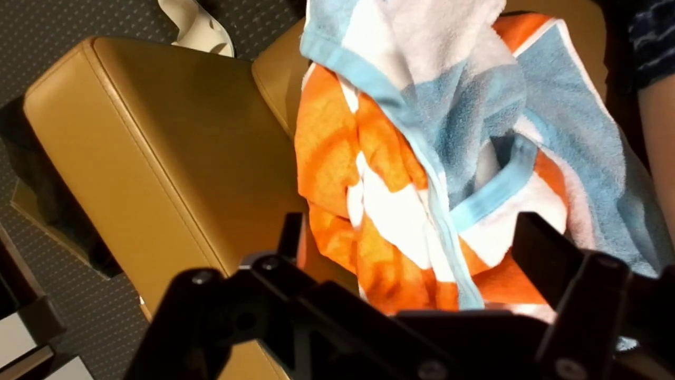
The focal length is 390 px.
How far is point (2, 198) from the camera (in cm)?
132.1
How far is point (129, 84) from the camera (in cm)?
31.7
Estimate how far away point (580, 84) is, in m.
0.405
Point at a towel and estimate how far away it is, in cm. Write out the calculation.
Pixel: (457, 133)
Edge pixels: (297, 157), (635, 157)
Size in pixels = 635 − 297 = 338 px
Physical size ≈ 34.7 cm
Depth = focal length × physical size ÷ size in pixels = 390 × 34.7 ÷ 338 = 40.0 cm
